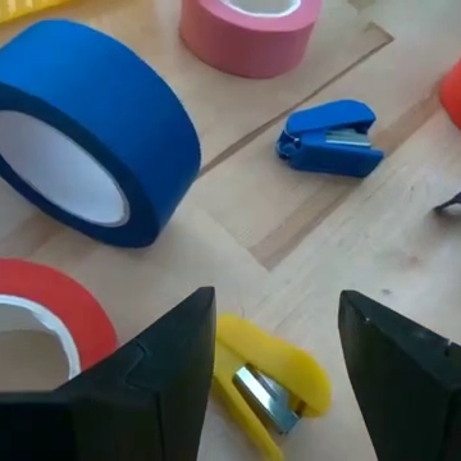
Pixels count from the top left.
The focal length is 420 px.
Operator: How should I move — left/right, up/down — so the gripper aims at the pink tape roll at (246, 36)? In centimeters, please. Leave out the unit. Use signs: + is right and up.
Robot: [-0.8, +7.4]
Operator: Should the hand be moved left or right to match up with the blue tape roll at (76, 122)?
Robot: left
Operator: how do i move the hand so it points straight at the small yellow stapler at (272, 386), left/right and up/down
In centimeters, please. Leave out the unit. Positive means right and up.
Robot: [-0.2, -2.0]
Operator: Up or down in the image to point at the blue tape roll at (76, 122)?
Robot: up
Operator: How far forward is the pink tape roll at (246, 36), measured from the fingertips along where the gripper points? In centimeters, please. Leave out the unit.
Robot: 8.8
